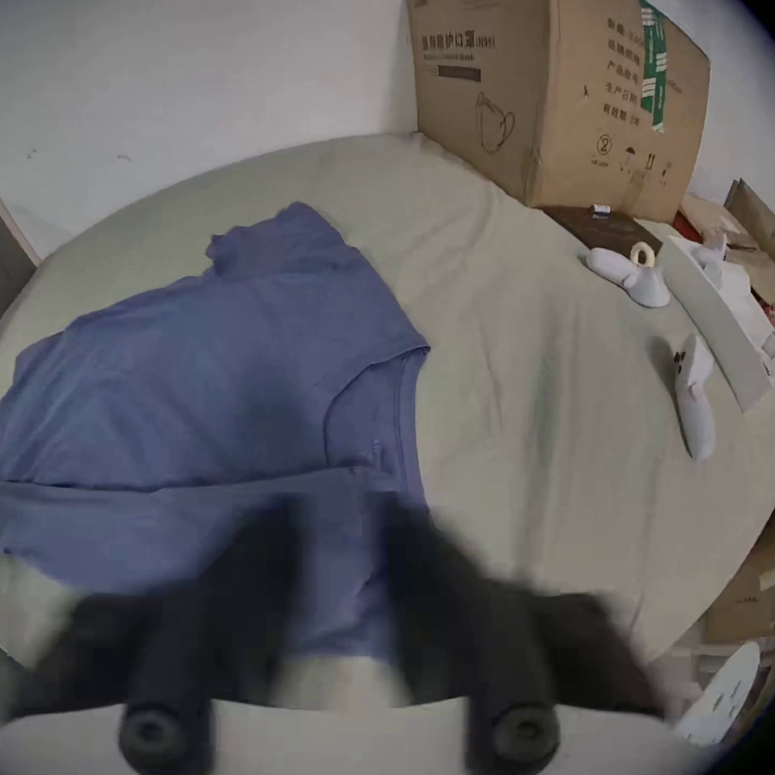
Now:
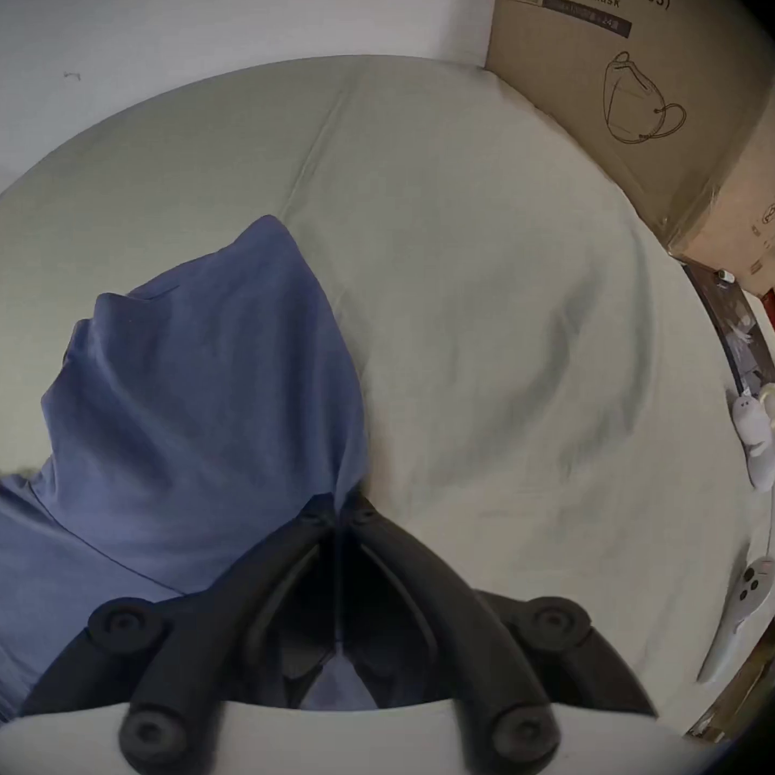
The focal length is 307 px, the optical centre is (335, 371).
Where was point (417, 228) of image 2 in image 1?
[355, 222]
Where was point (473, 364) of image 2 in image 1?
[377, 255]
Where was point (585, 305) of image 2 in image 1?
[438, 232]
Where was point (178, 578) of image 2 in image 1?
[261, 328]
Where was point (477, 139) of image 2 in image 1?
[393, 182]
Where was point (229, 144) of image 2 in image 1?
[262, 203]
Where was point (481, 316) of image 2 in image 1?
[381, 242]
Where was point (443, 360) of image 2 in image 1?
[365, 255]
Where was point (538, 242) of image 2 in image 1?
[414, 217]
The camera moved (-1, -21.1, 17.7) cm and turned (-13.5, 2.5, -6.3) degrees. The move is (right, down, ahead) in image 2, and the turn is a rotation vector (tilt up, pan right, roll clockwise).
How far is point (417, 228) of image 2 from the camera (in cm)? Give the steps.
Same point in image 1: (355, 222)
Lens distortion: too large to triangulate
Depth ~ 17.3 cm
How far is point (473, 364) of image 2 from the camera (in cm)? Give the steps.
Same point in image 1: (377, 255)
Lens distortion: too large to triangulate
Depth ~ 13.7 cm
